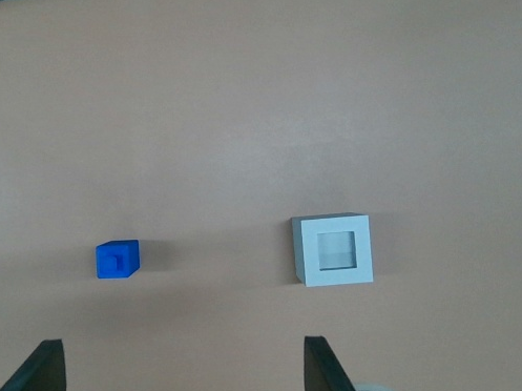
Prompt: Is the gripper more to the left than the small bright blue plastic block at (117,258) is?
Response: No.

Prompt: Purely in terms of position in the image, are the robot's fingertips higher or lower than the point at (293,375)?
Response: Higher.

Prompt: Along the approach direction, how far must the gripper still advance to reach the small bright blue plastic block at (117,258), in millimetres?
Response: Around 402 millimetres.

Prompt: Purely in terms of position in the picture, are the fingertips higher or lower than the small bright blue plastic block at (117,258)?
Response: Lower.

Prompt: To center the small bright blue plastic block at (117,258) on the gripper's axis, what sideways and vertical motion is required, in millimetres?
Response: 127 millimetres to the left; 85 millimetres down.

